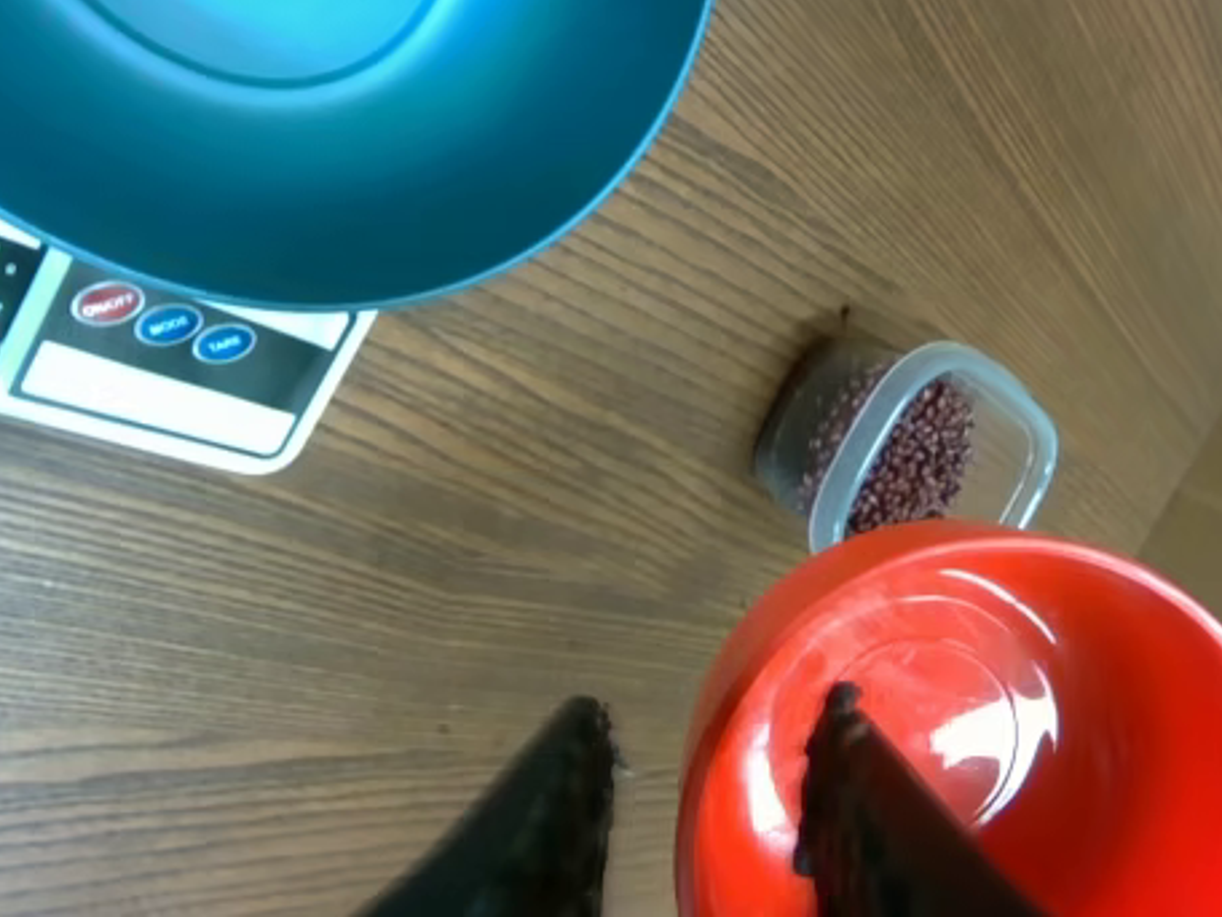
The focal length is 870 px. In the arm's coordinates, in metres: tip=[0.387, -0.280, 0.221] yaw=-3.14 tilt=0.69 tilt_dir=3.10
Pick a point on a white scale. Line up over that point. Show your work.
White scale: pixel (9, 331)
Where the gripper would land: (220, 266)
Error right in the picture: about -0.052 m
Error up in the picture: about -0.003 m
Picture right, in the arm's axes = (cos(yaw), sin(yaw)) = (cos(-3.14), sin(-3.14)) = (-1.000, -0.002)
Picture up, in the arm's axes = (-sin(yaw), cos(yaw)) = (0.002, -1.000)
Move = error right * picture right + error up * picture up = -0.052 * (-1.000, -0.002) + (-0.003) * (0.002, -1.000) = (0.052, 0.003) m
Goal = tip + move = (0.387, -0.280) + (0.052, 0.003) = (0.439, -0.277) m
Distance to move = sqrt(0.052^2 + 0.003^2) = 0.052 m
Lined up before the move (within 0.02 m)? 0.052 >= 0.02, so no
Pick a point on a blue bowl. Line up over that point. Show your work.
Blue bowl: pixel (288, 127)
Where the gripper would land: (220, 266)
Error right in the picture: about 0.015 m
Error up in the picture: about 0.042 m
Picture right, in the arm's axes = (cos(yaw), sin(yaw)) = (cos(-3.14), sin(-3.14)) = (-1.000, -0.002)
Picture up, in the arm's axes = (-sin(yaw), cos(yaw)) = (0.002, -1.000)
Move = error right * picture right + error up * picture up = 0.015 * (-1.000, -0.002) + 0.042 * (0.002, -1.000) = (-0.015, -0.042) m
Goal = tip + move = (0.387, -0.280) + (-0.015, -0.042) = (0.372, -0.322) m
Distance to move = sqrt((-0.015)^2 + (-0.042)^2) = 0.045 m
Lined up before the move (within 0.02 m)? 0.045 >= 0.02, so no
